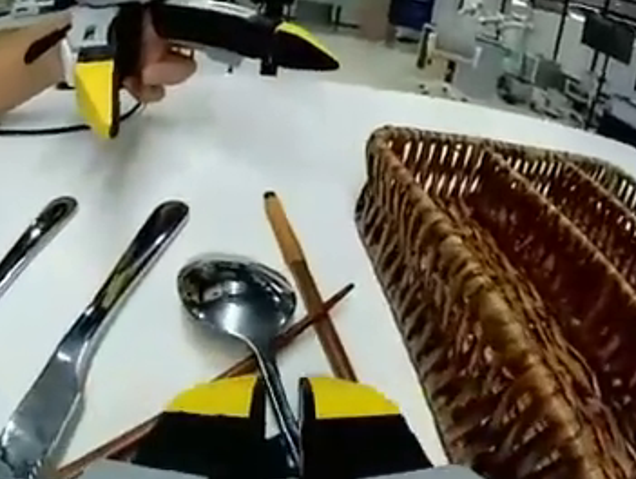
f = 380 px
Range to point (180, 280)? Answer: 146 millimeters.
Roughly how far is point (57, 449) from the spoon at (240, 300) in the actual scene? Answer: 88 millimeters.
Checking: how far is point (37, 104) from my camera right now? Answer: 309 millimeters.
